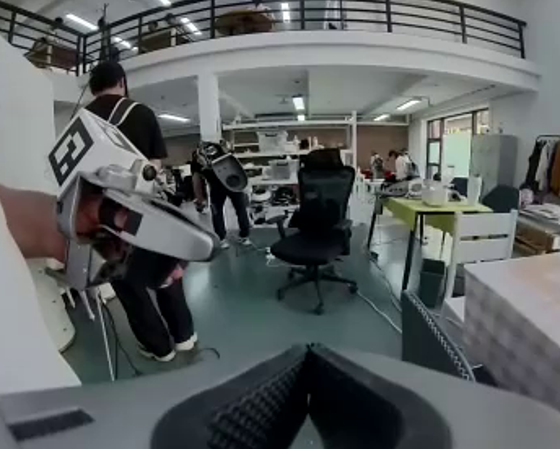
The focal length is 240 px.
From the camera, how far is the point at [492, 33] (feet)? 8.4 feet
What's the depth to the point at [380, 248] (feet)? 9.2 feet
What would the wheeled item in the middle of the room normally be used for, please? Sitting at a desk
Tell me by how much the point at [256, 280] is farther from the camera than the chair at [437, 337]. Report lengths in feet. 6.5 feet
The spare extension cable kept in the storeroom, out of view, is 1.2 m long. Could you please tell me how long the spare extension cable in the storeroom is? 1.2 m
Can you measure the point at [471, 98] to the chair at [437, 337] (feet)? 21.0 feet
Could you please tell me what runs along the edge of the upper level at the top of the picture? A black metal railing
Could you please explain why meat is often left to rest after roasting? Resting lets the juices settle back into the meat, so it stays moist when sliced.
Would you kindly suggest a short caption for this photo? People at work in a busy workshop
